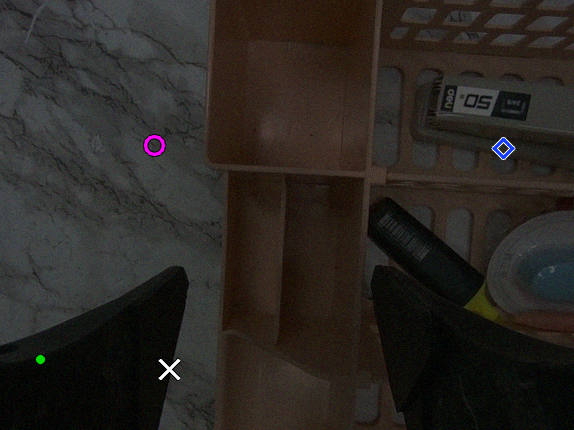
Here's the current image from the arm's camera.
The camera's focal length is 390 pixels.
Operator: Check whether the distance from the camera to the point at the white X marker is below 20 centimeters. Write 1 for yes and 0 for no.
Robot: 1
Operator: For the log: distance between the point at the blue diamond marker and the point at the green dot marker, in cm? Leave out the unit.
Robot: 23
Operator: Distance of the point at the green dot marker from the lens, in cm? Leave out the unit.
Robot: 7
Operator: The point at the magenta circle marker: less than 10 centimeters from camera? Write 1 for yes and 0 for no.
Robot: 0
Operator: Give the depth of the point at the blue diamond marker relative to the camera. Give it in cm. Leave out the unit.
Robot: 22
